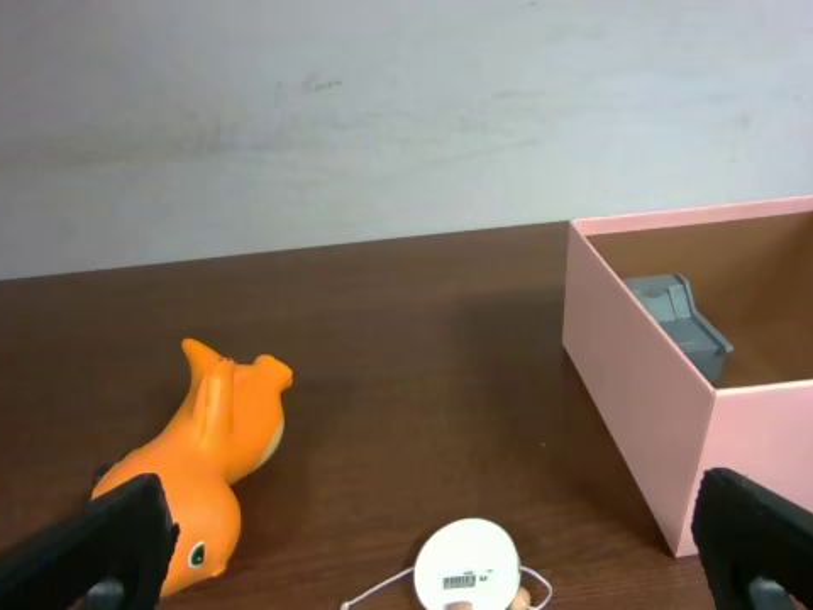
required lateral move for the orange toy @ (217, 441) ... left
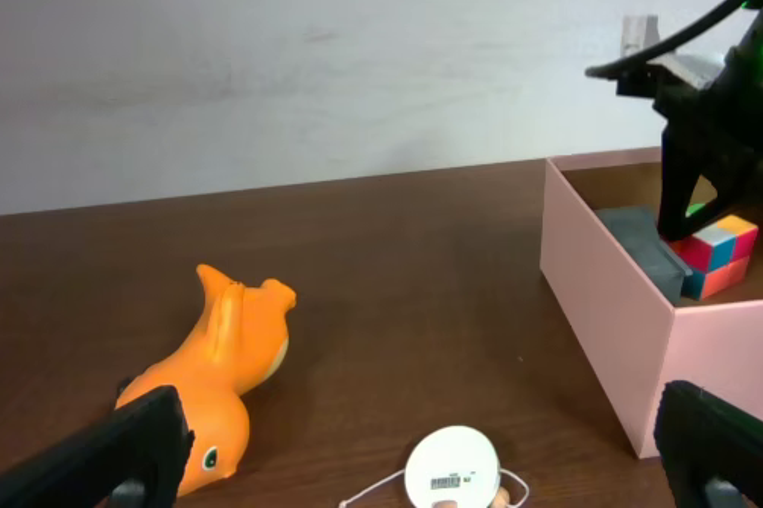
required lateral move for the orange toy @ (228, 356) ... left
